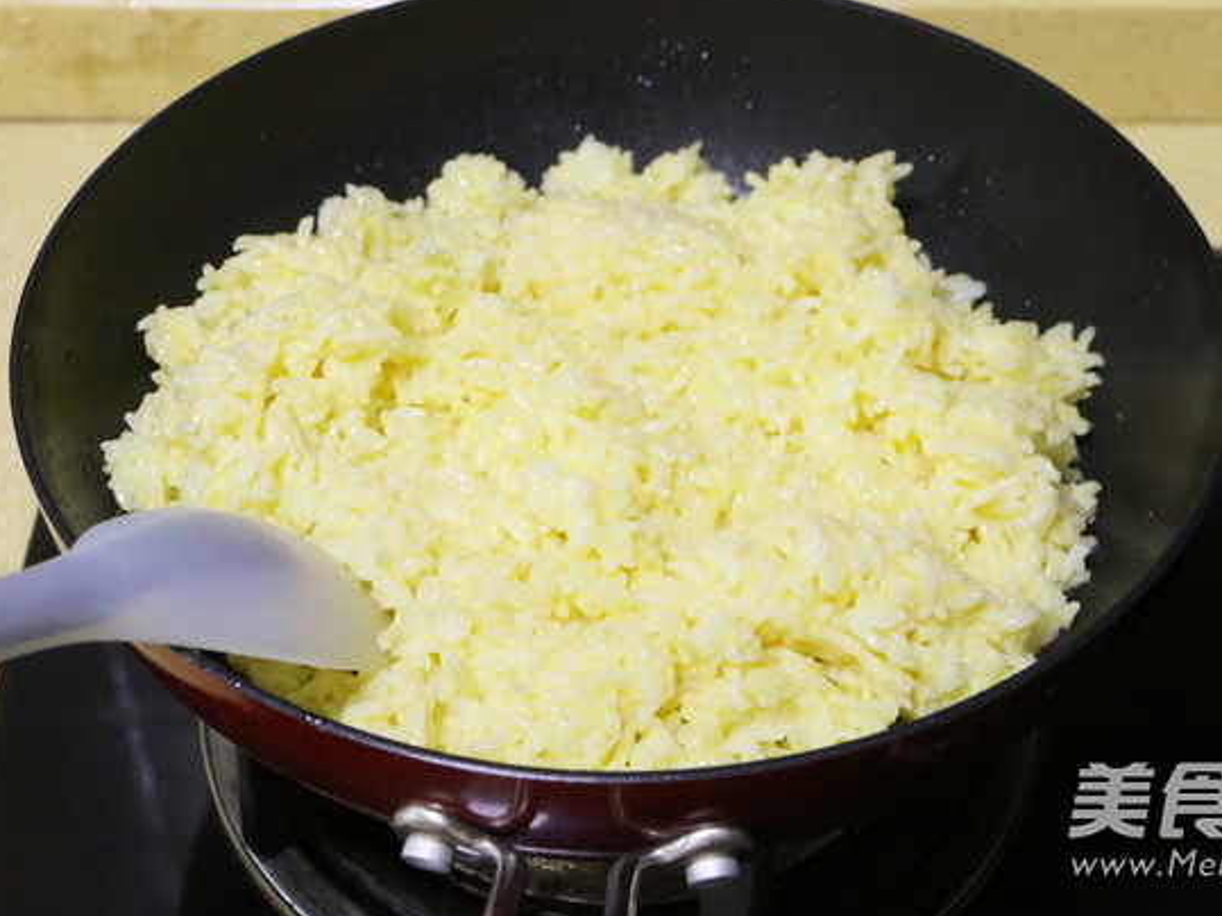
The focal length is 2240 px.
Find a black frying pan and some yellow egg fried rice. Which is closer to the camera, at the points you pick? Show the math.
Black frying pan: at (647, 103), depth ≈ 63.8 cm
Yellow egg fried rice: at (635, 459), depth ≈ 53.9 cm
Comparison: 53.9 < 63.8
Closer to the camera: yellow egg fried rice
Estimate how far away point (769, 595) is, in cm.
51.6
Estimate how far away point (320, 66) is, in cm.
61.2
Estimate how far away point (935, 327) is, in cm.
57.0
